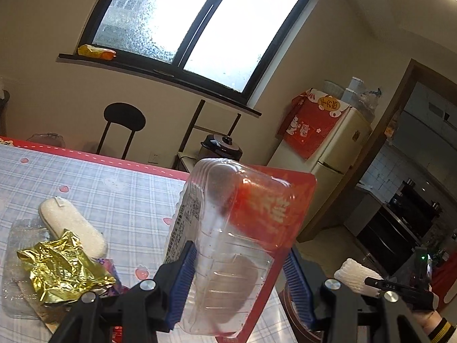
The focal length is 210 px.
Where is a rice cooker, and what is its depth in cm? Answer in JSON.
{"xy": [216, 146], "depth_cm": 126.8}
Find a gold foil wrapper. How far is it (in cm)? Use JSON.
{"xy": [73, 278], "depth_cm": 18.5}
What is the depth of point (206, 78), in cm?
138.5
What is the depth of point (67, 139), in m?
0.970
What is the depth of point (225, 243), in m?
0.101
